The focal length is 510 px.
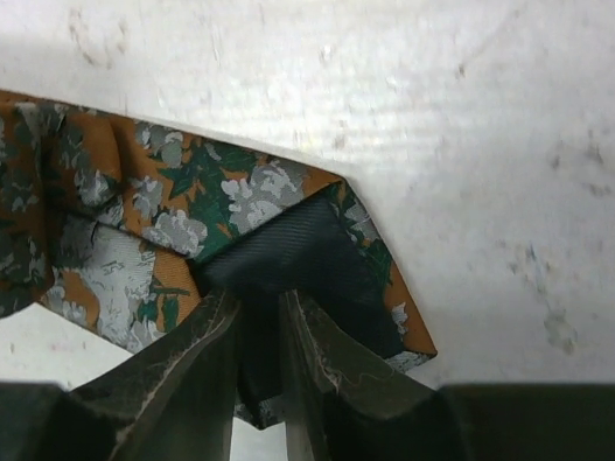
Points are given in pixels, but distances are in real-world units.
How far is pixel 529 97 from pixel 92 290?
0.457 ft

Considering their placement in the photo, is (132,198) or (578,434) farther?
(132,198)

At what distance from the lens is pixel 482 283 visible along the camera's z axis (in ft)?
0.451

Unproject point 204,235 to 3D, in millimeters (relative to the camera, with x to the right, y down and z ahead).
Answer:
(-31, 1, 148)

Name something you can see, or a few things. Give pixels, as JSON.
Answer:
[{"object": "tie", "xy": [12, 215]}]

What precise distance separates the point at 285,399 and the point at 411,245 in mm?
56

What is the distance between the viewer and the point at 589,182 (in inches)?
5.06

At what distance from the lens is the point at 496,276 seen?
0.136 metres

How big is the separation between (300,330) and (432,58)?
0.259 ft

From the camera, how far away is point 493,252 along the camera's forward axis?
13.6cm

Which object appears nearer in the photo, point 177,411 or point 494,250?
point 177,411

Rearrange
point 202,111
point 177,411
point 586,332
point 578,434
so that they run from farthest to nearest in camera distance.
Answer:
point 202,111, point 586,332, point 177,411, point 578,434

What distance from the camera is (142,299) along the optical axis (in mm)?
154

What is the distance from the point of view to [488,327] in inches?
5.44

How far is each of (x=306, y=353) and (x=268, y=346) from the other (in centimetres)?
5.3

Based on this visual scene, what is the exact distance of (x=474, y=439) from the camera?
0.032m

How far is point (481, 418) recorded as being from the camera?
33 mm

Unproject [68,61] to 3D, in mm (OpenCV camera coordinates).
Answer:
(-81, -57, 165)
